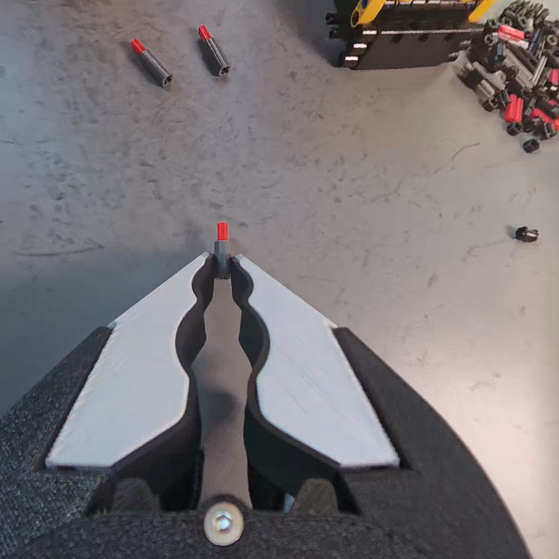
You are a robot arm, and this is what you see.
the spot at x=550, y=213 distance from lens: 23.3 centimetres
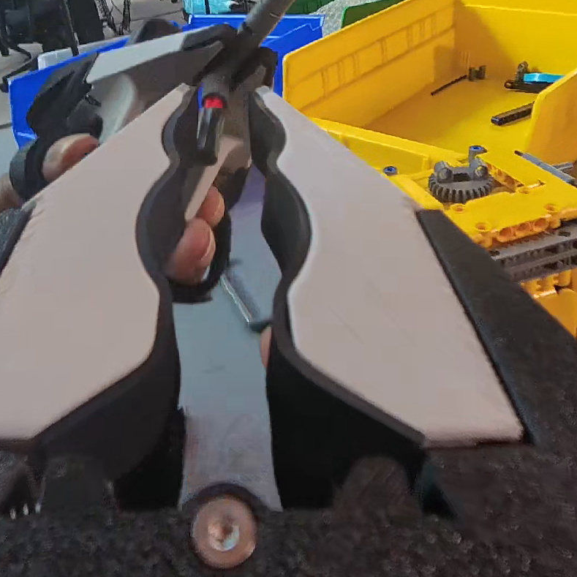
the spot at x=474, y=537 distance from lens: 6.0 centimetres
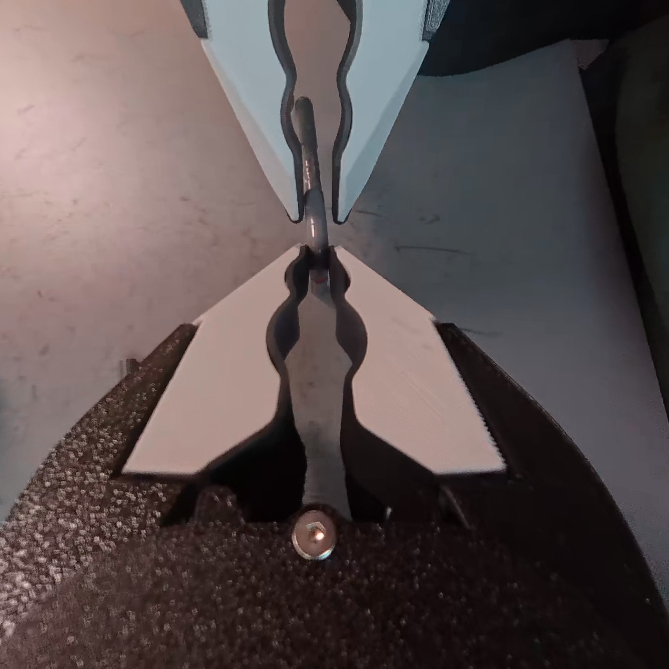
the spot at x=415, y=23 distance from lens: 10.0 centimetres
